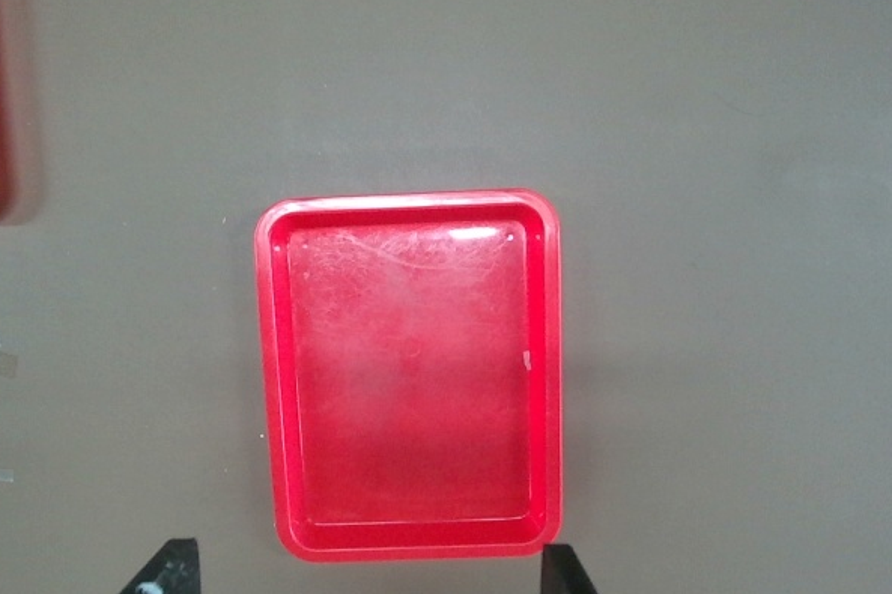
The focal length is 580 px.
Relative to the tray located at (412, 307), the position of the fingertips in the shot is lower.
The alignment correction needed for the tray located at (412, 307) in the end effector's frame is 1.3 cm right and 4.9 cm up.
